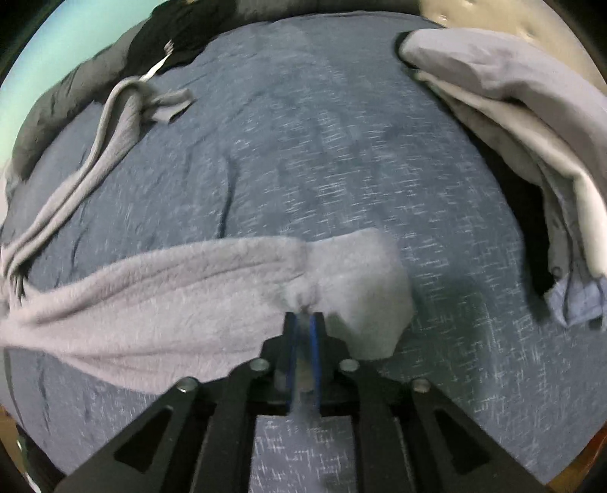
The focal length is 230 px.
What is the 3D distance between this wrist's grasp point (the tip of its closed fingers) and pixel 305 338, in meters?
0.010

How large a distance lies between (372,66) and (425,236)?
0.307 m

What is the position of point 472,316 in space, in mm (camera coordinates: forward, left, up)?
(133, -124, -41)

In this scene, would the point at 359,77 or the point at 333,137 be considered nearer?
the point at 333,137

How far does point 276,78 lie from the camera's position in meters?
0.268

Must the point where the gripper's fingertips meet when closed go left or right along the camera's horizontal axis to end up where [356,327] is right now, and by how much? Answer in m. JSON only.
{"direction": "right", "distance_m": 0.031}

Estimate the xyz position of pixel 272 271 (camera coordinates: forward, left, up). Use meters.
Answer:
(0.153, 0.020, -0.008)

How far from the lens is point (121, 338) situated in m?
0.141

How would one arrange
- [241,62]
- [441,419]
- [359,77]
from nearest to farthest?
[441,419] → [359,77] → [241,62]

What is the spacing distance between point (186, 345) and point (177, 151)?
22.9 cm

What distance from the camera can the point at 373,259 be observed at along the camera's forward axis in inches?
5.82

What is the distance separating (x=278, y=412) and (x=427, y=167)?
0.221m

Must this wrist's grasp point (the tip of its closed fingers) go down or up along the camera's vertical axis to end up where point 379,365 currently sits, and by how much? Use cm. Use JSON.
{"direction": "down", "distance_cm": 3.3}

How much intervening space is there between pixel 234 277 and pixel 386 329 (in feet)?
0.345

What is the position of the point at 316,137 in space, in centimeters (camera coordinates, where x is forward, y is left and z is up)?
(21.4, -1.4, 12.4)

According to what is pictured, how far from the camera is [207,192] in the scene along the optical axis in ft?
0.691

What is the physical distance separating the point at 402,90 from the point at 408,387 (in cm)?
33.5

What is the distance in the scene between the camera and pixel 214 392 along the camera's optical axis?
69mm

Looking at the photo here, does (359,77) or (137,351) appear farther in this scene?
(359,77)

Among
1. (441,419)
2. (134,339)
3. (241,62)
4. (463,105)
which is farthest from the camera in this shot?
(241,62)

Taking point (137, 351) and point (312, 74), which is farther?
point (312, 74)

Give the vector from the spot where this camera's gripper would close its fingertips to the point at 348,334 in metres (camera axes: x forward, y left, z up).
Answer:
(0.004, -0.026, -0.009)

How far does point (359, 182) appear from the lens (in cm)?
19.0

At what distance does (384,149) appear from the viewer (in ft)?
0.649

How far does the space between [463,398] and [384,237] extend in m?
0.133

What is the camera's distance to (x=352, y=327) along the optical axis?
134 mm

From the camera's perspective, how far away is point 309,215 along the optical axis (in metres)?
0.187
